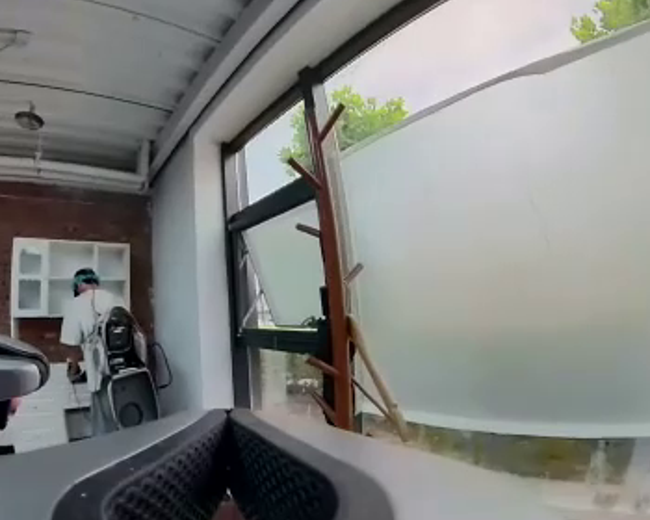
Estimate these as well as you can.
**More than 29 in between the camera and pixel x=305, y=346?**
yes

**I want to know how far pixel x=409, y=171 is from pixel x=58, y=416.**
250.9 cm

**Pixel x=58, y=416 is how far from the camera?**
115.5 cm

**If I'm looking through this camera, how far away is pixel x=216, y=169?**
194.4 cm

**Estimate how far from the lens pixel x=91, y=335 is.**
125.4 cm

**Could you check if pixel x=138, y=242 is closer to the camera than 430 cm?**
yes

